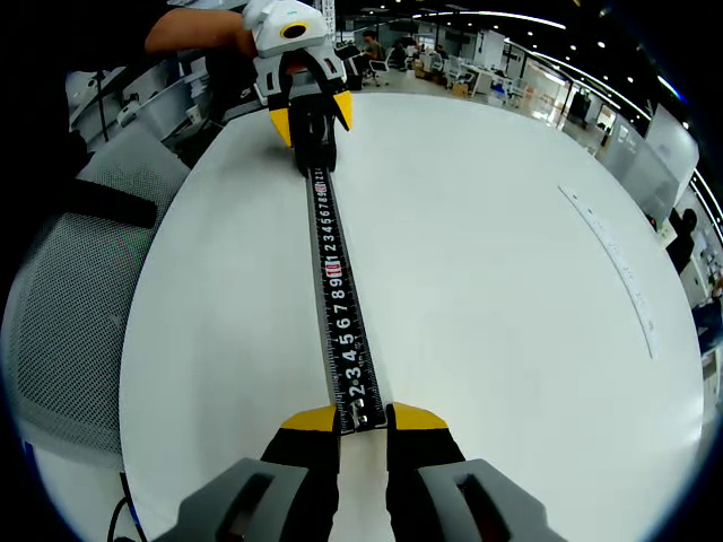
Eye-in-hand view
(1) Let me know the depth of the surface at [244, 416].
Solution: 12.6 centimeters.
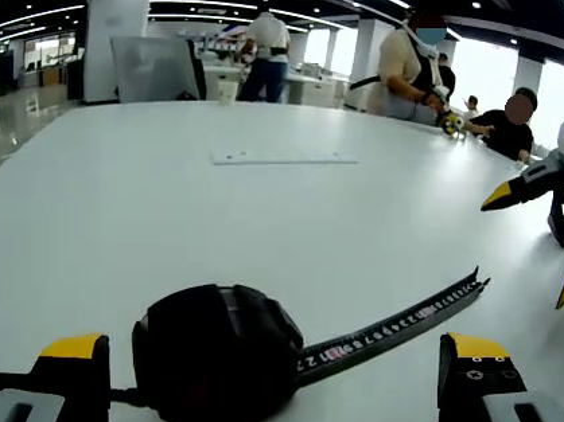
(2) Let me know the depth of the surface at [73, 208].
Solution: 31.2 centimeters.
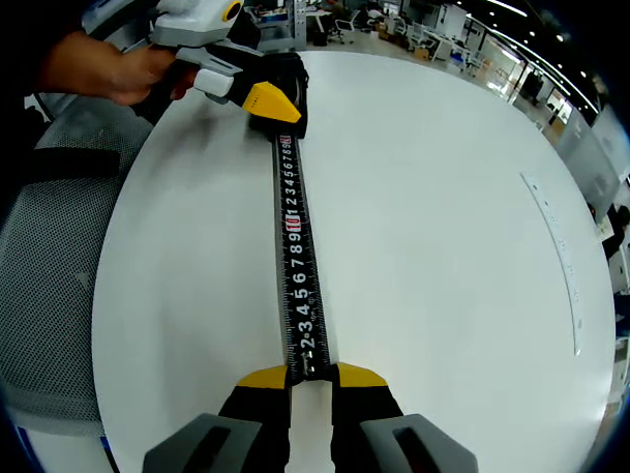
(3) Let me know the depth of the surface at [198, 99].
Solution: 28.8 centimeters.
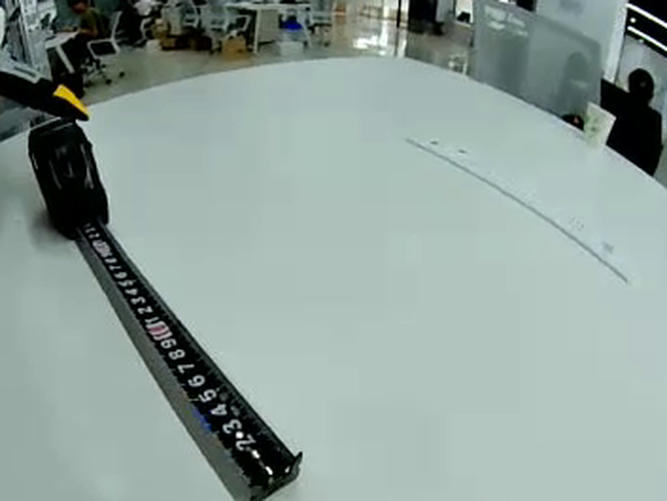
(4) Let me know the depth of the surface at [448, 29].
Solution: 473.9 centimeters.
